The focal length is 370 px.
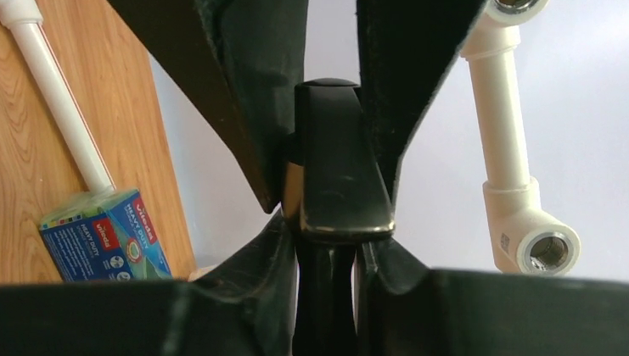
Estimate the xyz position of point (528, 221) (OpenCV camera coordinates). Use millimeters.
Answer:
(129, 26, 214)

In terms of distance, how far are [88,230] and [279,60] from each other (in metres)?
0.311

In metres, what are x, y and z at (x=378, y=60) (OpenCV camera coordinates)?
(0.012, -0.022, 0.068)

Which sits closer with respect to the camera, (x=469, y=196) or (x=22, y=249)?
(x=22, y=249)

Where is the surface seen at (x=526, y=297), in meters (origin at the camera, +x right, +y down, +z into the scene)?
(0.019, 0.011, 0.033)

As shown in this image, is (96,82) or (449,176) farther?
(449,176)

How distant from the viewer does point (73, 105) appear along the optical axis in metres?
0.387

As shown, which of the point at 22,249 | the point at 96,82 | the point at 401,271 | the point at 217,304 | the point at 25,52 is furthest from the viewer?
the point at 96,82

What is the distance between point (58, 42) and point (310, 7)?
1.448ft

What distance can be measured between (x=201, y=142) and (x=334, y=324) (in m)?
0.634

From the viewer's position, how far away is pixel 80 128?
39.1cm

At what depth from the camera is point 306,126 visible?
99mm

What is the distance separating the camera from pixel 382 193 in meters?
0.087

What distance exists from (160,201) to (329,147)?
0.540m

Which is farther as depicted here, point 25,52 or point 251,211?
point 251,211

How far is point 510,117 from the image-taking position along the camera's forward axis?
0.216 m

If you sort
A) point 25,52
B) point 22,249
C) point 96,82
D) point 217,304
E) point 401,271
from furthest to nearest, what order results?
point 96,82 → point 25,52 → point 22,249 → point 401,271 → point 217,304

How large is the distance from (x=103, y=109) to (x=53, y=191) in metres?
0.164

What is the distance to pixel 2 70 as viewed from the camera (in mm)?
341

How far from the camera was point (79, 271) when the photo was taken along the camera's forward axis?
34.0 cm

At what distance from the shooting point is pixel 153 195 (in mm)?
558

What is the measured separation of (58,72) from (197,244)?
14.85 inches

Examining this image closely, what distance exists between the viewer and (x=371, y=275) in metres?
0.080
